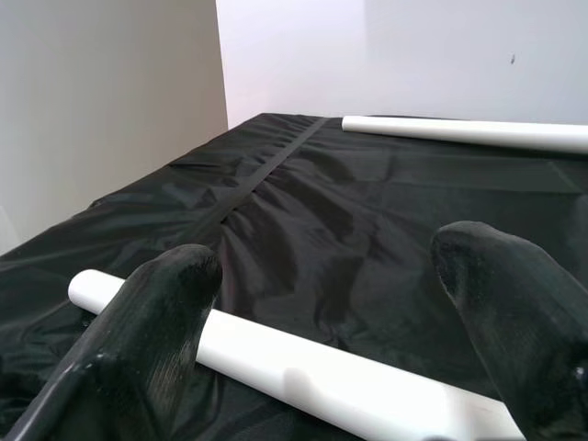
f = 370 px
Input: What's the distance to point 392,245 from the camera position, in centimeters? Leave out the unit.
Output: 27.1
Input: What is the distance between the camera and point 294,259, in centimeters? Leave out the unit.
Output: 25.4
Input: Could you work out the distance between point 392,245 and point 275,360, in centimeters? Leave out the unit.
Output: 14.0
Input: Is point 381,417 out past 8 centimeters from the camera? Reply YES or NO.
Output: YES.
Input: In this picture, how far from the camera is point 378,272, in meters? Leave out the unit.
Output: 0.240
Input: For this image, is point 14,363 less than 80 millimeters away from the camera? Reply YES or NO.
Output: NO.
